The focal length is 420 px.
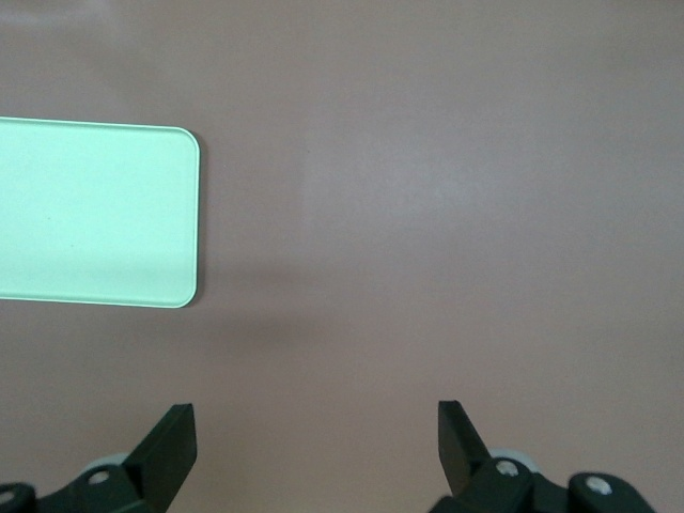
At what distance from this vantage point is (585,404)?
0.64m

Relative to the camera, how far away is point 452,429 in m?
0.13

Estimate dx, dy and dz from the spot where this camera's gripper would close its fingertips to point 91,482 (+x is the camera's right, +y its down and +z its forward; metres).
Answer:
(-0.051, -0.005, -0.063)

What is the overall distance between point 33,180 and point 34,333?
23.4 cm

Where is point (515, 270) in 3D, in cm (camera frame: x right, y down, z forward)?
(25.8, 1.9, 62.2)

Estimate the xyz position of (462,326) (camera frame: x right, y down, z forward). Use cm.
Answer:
(17.9, 10.4, 63.0)

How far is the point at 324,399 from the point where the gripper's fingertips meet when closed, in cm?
50.2

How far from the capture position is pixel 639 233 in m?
0.62

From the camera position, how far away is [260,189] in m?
0.61

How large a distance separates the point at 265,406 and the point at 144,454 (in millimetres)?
559

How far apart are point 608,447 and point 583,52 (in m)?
0.60

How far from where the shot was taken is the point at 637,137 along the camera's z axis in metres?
0.60

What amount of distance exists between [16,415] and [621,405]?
3.105 feet

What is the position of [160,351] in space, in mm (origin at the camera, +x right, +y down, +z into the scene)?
(-283, 143, 633)

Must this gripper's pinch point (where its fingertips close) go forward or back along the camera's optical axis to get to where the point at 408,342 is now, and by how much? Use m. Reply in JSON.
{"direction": "forward", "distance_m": 0.468}

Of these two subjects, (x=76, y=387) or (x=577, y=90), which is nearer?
(x=577, y=90)

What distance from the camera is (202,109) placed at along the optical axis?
0.60 m

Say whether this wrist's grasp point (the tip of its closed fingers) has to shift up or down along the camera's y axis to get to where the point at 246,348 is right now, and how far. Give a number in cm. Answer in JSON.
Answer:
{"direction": "down", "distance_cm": 7.9}

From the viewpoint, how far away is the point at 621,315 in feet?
2.06

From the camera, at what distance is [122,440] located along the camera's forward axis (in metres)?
0.65

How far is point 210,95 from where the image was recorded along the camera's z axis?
1.968 ft

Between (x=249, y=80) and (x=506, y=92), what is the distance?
374 mm

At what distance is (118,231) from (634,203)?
0.77 meters
